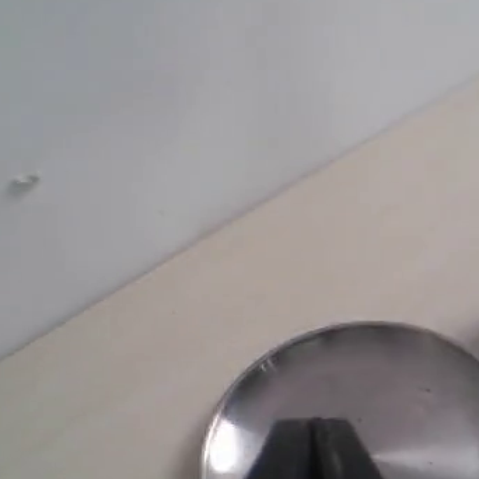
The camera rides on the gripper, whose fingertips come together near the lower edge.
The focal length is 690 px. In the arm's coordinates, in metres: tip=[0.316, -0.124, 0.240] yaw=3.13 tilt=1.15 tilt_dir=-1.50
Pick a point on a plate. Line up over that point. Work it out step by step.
Plate: at (426, 401)
Going straight down, the gripper lands: below the image
Error right in the image: about 0.028 m
Error up in the image: about 0.199 m
Image right, in the arm's axes = (cos(yaw), sin(yaw)) = (cos(3.13), sin(3.13)) = (-1.000, 0.012)
Image up, in the arm's axes = (-sin(yaw), cos(yaw)) = (-0.012, -1.000)
Move = error right * image right + error up * image up = 0.028 * (-1.000, 0.012) + 0.199 * (-0.012, -1.000) = (-0.030, -0.199) m
Target = tip + move = (0.316, -0.124) + (-0.030, -0.199) = (0.286, -0.323) m
Distance to move = sqrt((-0.030)^2 + (-0.199)^2) = 0.201 m
Lined up before moving (within 0.02 m)? 0.201 >= 0.02, so no
